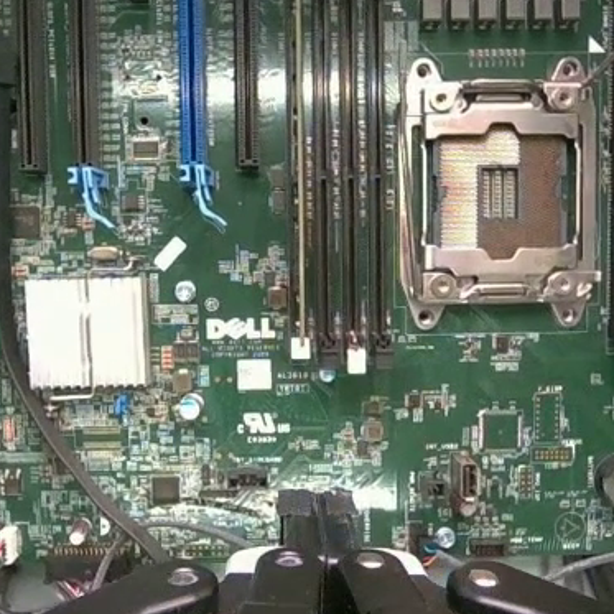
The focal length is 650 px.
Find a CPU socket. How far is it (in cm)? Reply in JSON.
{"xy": [496, 153], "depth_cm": 24.7}
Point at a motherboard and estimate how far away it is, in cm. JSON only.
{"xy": [341, 244], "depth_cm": 25.0}
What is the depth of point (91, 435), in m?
0.255
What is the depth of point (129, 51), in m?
0.248
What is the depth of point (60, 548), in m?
0.257
